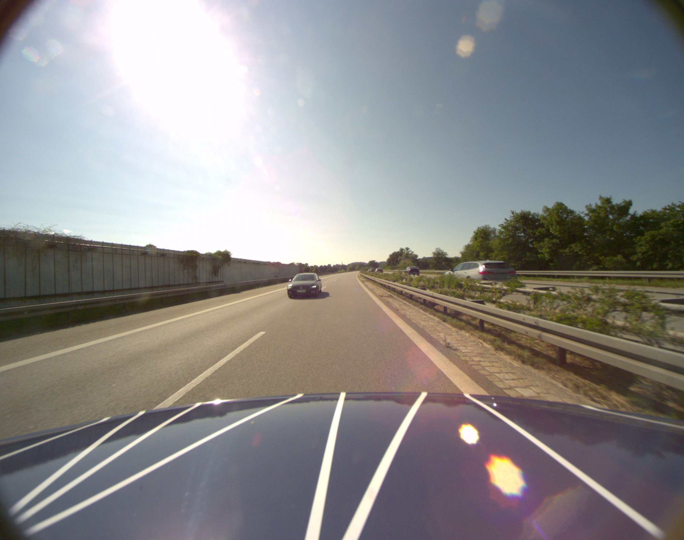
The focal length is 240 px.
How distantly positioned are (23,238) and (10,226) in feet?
1.52

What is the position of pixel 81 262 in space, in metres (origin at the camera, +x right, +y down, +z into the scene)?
(-10.85, -0.42, 9.97)

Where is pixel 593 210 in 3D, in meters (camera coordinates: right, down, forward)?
(36.74, -9.10, 35.25)

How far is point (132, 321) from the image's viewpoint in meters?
8.64

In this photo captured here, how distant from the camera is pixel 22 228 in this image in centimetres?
812

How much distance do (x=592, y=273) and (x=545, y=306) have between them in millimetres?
1692

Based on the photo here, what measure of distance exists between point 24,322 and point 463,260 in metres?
73.8

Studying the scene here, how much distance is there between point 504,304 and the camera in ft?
26.6

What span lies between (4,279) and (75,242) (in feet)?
8.12

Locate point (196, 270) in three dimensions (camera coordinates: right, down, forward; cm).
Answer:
(-1072, -17, 1755)

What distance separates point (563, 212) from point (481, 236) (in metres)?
14.6

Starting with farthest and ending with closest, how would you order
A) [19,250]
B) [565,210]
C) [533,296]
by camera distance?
1. [565,210]
2. [19,250]
3. [533,296]

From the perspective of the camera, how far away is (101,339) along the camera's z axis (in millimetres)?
6316

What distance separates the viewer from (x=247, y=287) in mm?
23777

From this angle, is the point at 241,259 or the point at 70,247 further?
the point at 241,259

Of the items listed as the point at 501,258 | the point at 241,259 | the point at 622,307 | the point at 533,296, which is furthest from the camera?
the point at 501,258

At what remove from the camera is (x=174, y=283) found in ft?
50.0

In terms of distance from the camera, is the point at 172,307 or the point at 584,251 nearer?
the point at 172,307

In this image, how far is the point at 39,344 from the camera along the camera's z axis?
5972mm

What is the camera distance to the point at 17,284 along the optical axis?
313 inches

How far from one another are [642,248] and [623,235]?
4.96 meters

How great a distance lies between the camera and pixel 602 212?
111 feet
